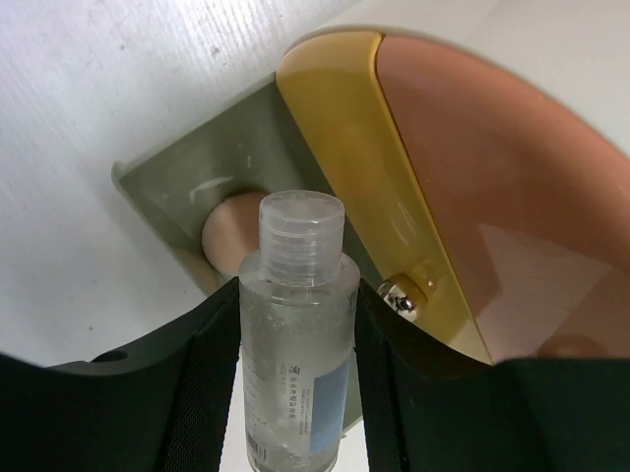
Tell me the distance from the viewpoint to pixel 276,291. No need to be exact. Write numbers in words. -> one hundred twenty-one millimetres
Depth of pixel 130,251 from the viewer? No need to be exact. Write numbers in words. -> two hundred fifty-nine millimetres
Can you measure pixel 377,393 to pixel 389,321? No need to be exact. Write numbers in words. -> eighteen millimetres
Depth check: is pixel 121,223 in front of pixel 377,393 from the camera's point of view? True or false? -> false
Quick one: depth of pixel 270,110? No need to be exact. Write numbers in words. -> two hundred sixty-two millimetres
